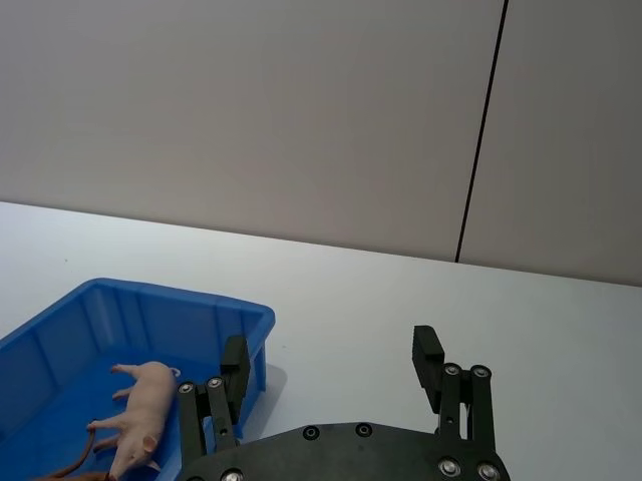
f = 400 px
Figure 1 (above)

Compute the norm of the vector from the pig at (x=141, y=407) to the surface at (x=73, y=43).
~19.3 inches
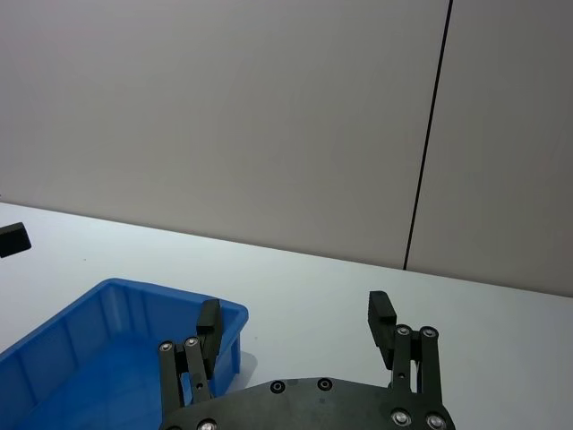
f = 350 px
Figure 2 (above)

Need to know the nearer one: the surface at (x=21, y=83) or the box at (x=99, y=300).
the box at (x=99, y=300)
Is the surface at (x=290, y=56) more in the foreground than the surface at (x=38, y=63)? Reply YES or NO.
YES
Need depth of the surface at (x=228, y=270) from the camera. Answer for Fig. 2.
~21.8 inches
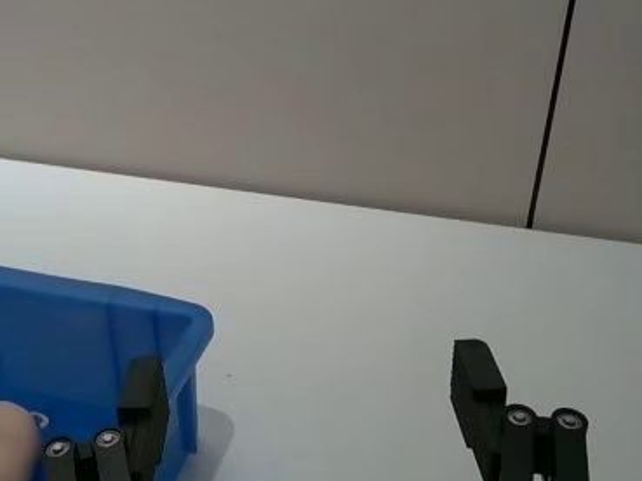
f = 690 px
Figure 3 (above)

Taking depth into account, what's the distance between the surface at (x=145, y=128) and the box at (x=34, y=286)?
~10.6 inches
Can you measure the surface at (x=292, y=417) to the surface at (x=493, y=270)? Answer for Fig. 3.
~7.7 inches
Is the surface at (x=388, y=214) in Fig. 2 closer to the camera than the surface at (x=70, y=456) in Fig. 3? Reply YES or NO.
NO
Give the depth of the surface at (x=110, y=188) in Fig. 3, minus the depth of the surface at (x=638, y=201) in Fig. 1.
4.5 inches
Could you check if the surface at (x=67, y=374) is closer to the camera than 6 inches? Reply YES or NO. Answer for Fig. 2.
NO
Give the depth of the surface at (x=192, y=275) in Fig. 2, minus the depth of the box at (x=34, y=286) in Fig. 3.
8.4 inches
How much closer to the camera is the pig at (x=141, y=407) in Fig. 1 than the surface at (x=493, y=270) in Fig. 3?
8.0 inches
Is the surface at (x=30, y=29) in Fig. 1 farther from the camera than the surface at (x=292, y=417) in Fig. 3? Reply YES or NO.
YES
